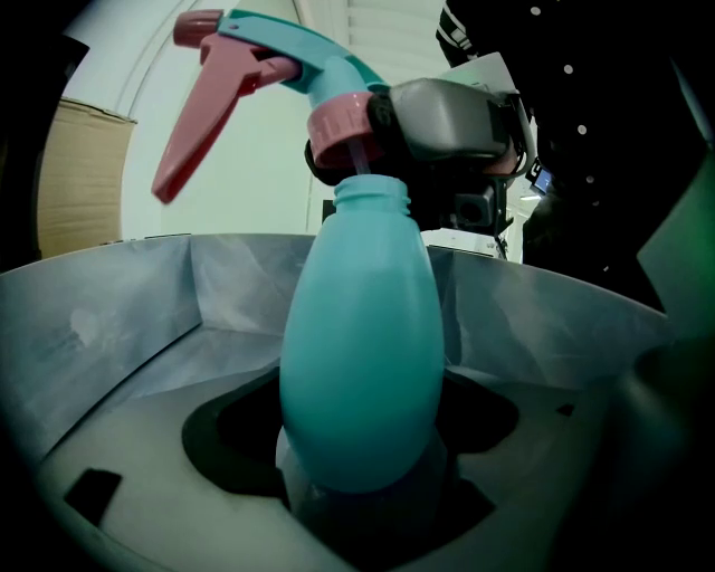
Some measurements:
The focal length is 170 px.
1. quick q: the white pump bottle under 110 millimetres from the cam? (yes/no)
white pump bottle not visible
2. What's the camera depth reading for pixel (258,353)? Give it in millimeters.
173 millimetres
3. the depth at the teal bottle? Give it in millimeters.
53 millimetres
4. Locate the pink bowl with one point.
no pink bowl in this image
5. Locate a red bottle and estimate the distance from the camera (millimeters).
not in frame
6. Tell me how far into the scene pixel (229,298) sits, measured from the camera. Give it in millimeters.
191 millimetres
